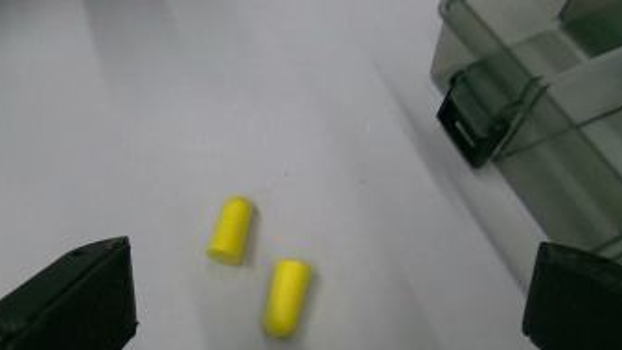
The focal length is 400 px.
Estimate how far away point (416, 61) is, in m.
0.177
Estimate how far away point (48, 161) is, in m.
0.177
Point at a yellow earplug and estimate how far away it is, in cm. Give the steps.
Position in the image: (293, 271)
Opposite edges: (278, 336), (295, 261)
Size in pixels = sqrt((295 - 278)^2 + (336 - 261)^2) = 77 px
Real size: about 2.5 cm
Depth = focal length * real size / size in pixels = 400 * 2.5 / 77 = 13.0 cm
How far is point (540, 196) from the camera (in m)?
0.135
